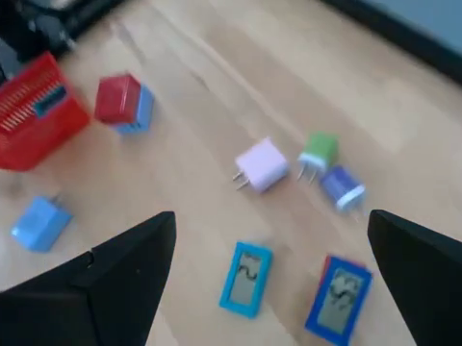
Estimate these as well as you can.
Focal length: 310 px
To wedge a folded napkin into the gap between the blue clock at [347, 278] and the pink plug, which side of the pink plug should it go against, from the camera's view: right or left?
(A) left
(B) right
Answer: (B)
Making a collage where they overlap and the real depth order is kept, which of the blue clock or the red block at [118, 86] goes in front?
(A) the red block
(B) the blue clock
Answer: (B)
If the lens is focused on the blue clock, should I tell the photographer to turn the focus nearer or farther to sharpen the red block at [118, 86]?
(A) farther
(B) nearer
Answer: (A)
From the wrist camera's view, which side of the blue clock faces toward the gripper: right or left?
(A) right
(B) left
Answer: (B)
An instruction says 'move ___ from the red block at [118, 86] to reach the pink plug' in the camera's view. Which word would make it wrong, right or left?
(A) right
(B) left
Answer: (B)
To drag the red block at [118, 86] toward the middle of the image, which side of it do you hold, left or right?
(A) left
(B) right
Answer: (B)
